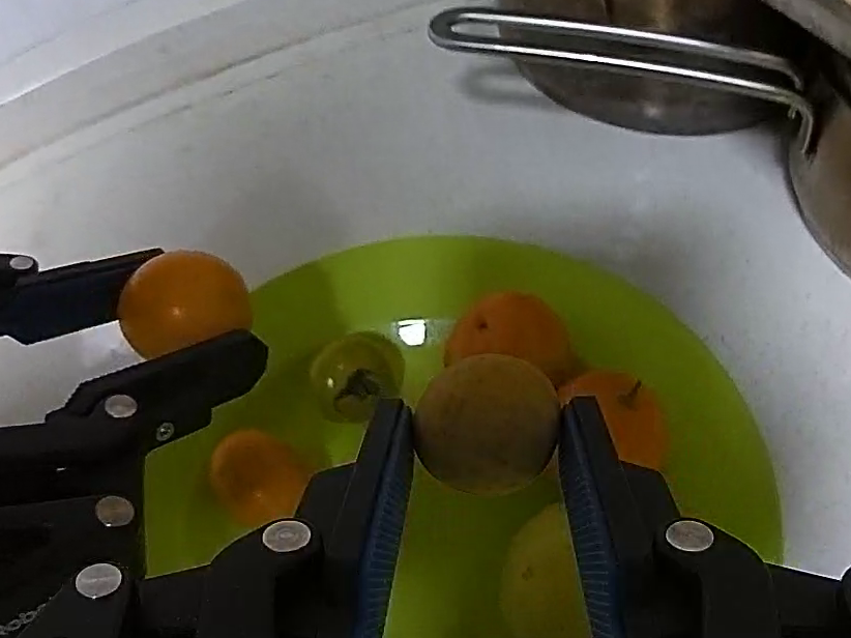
To get the round brown fruit near (x=485, y=426) to the larger yellow-green fruit near (x=541, y=603), which way does it have to go in the frame: down or up?
[A] up
[B] down
Answer:
[B] down
In this gripper camera view, is the round brown fruit near (x=485, y=426) too wide to fit between fingers that open to 6 centimeters?
[A] Yes
[B] No
Answer:
[B] No
